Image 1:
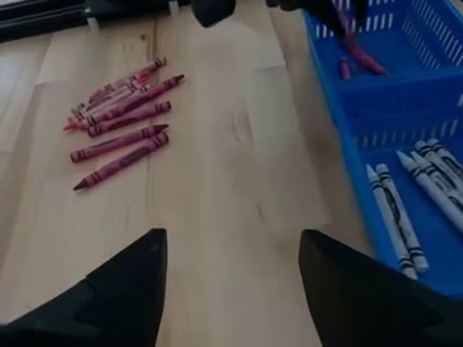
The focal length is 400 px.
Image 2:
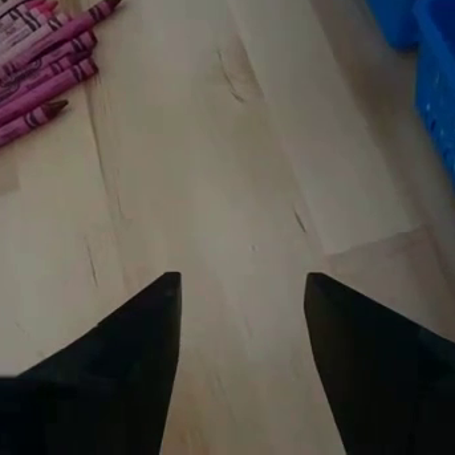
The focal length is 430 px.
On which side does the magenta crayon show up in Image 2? left
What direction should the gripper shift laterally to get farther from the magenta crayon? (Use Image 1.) right
